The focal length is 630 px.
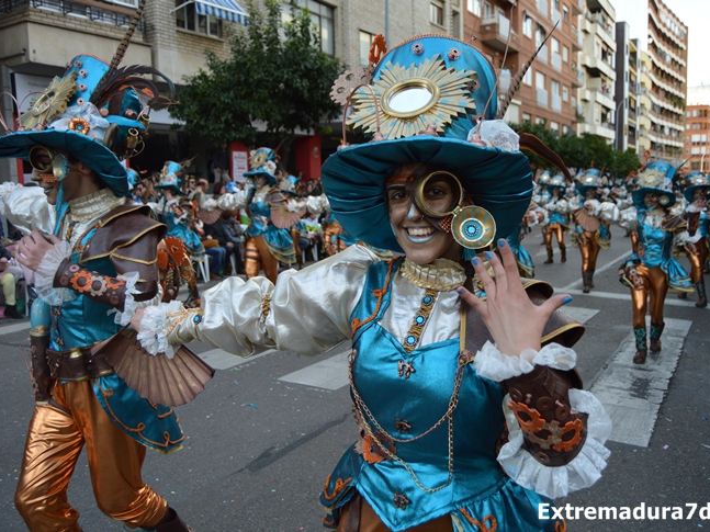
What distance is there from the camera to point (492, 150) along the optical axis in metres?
1.71

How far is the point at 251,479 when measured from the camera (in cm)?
405

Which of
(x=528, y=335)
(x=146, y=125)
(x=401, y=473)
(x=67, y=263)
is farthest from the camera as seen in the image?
(x=146, y=125)

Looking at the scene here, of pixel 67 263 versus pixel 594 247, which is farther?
pixel 594 247

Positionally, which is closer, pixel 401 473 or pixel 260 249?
pixel 401 473

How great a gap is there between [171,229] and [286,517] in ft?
27.5

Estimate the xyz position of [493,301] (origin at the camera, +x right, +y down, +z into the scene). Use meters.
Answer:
(0.35, 0.09, 1.57)

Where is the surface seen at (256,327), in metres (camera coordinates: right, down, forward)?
(-0.34, 0.21, 2.16)

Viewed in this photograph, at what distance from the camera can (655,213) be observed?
7343 millimetres

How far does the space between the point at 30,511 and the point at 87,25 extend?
14.0 meters

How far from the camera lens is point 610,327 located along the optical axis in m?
8.38

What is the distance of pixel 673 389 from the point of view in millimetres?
5851

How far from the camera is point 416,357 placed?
1845 millimetres

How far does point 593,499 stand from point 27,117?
3.85 meters

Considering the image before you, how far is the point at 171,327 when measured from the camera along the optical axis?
2.27m

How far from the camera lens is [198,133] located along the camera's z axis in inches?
686

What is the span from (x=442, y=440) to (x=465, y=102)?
994mm

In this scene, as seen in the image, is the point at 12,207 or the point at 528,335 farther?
the point at 12,207

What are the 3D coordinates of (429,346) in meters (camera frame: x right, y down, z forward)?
(0.22, 0.24, 1.85)

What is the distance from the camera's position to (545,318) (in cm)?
153

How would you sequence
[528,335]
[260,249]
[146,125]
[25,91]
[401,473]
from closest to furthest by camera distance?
1. [528,335]
2. [401,473]
3. [146,125]
4. [260,249]
5. [25,91]

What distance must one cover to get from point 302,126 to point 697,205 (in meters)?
10.4

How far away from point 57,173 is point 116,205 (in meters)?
0.30
